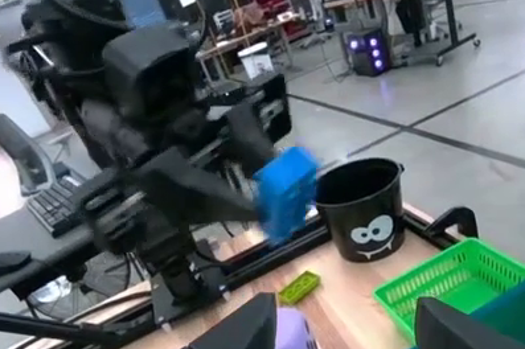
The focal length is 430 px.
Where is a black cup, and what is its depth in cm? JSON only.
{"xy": [365, 245], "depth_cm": 64.4}
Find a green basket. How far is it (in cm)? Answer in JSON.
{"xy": [471, 274], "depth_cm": 55.5}
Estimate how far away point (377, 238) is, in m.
0.639
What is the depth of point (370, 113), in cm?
395.6
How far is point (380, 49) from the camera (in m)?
4.831
